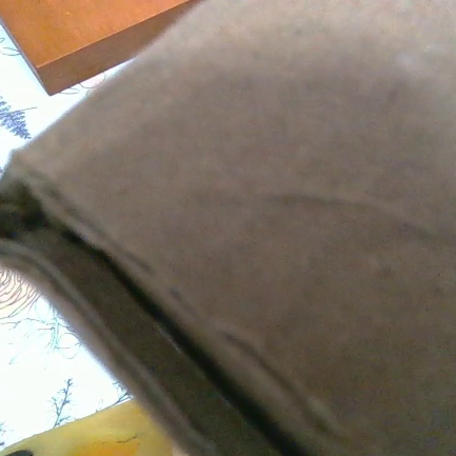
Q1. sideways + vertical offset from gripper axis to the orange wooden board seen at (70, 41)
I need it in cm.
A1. The gripper should go 7.4 cm left and 7.8 cm up.

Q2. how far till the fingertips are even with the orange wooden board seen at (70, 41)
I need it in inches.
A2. Close to 5.1 in.

